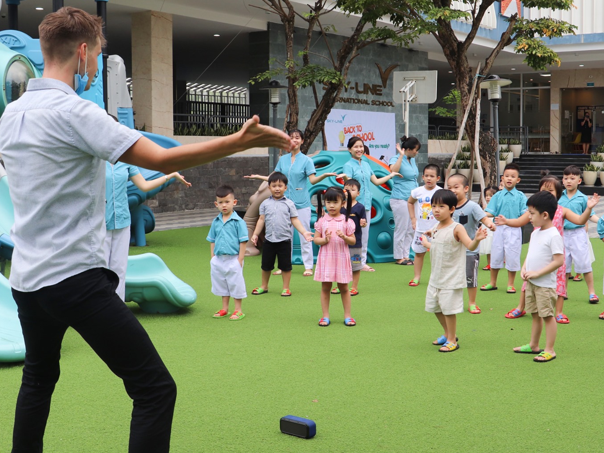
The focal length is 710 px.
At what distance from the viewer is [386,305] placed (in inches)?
279

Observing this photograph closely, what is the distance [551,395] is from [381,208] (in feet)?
18.8

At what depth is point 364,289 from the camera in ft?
26.1

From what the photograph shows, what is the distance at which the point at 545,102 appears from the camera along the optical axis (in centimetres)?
2913

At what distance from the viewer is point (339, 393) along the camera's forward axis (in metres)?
4.38

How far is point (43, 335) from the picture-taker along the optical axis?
104 inches

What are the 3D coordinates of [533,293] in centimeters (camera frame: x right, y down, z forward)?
(165, 48, 501)

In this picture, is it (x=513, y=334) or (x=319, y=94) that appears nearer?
(x=513, y=334)

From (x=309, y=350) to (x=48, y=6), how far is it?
12.8 meters

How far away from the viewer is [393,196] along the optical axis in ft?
31.3

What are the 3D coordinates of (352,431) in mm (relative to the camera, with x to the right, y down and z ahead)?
(265, 1067, 3753)

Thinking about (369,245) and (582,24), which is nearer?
(369,245)

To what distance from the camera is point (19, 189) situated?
2464mm

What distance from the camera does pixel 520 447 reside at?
137 inches

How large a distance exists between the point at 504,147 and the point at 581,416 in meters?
22.6

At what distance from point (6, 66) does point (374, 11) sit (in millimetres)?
6495

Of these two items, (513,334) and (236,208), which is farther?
(236,208)

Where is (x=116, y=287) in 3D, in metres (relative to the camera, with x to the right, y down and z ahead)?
(-0.66, 0.22, 2.60)

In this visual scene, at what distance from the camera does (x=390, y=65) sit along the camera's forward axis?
21520 millimetres

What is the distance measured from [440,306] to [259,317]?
6.31 ft

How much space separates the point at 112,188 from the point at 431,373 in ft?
9.34

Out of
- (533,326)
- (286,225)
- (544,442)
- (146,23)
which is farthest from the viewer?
(146,23)

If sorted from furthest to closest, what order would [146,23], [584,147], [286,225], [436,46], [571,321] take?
1. [584,147]
2. [436,46]
3. [146,23]
4. [286,225]
5. [571,321]
